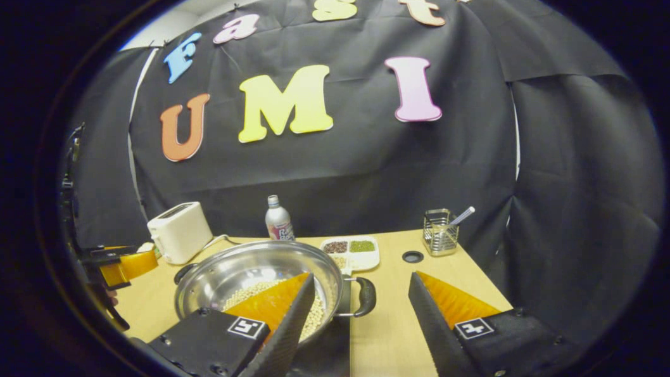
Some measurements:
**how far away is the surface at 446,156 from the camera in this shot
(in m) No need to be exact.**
0.64 m

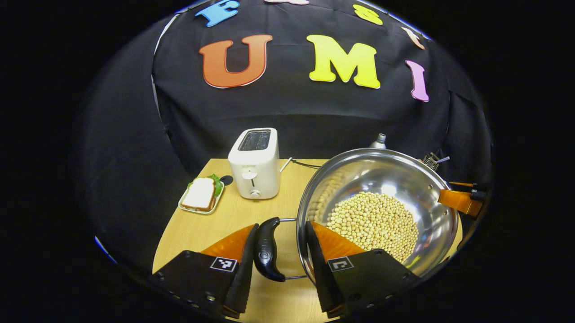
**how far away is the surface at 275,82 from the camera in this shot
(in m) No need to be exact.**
0.47 m

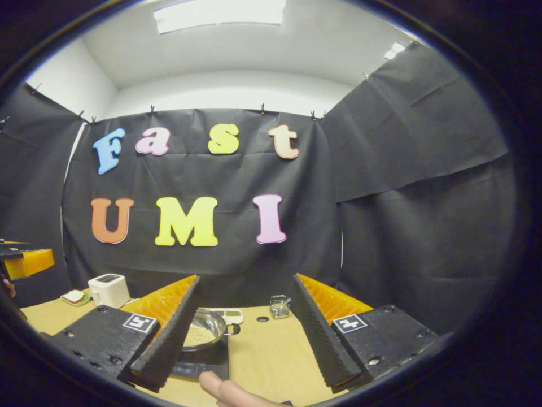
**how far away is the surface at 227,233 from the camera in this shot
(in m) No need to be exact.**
0.98 m

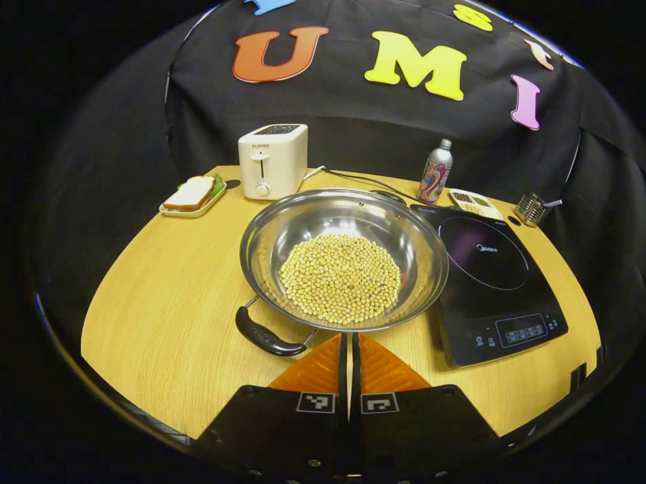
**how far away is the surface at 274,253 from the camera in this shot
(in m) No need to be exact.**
0.29 m

